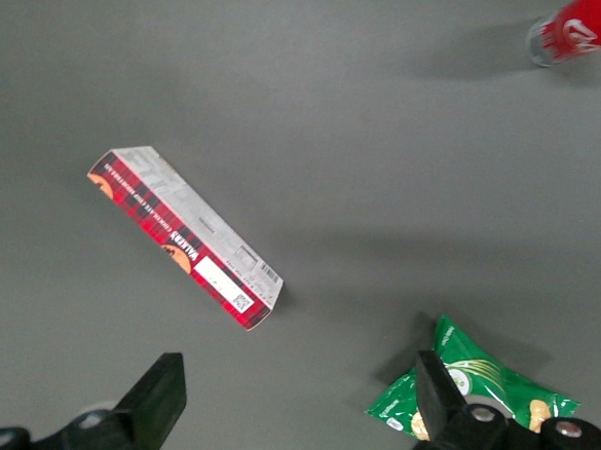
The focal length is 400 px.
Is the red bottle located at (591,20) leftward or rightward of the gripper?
right
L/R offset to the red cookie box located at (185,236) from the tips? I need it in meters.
0.136 left
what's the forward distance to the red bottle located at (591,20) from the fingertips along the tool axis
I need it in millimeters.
198
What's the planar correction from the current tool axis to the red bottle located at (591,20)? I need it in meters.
0.233 right; 0.192 up
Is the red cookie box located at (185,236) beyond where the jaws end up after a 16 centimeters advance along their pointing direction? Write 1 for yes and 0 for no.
1
